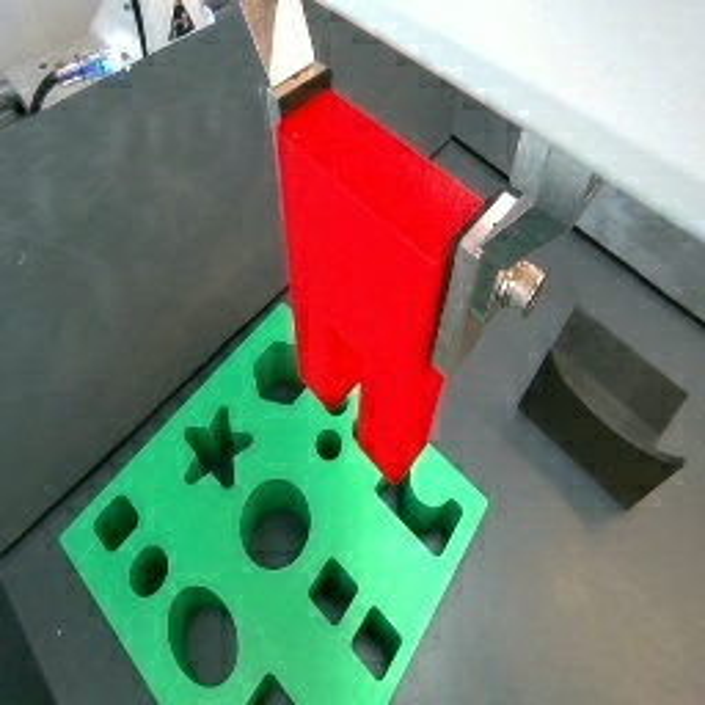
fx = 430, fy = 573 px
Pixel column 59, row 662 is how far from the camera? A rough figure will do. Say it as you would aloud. Three hundred nineteen millimetres.
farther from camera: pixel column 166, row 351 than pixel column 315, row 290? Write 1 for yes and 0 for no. 1
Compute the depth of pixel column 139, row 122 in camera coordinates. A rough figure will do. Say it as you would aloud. Three hundred sixty-eight millimetres.
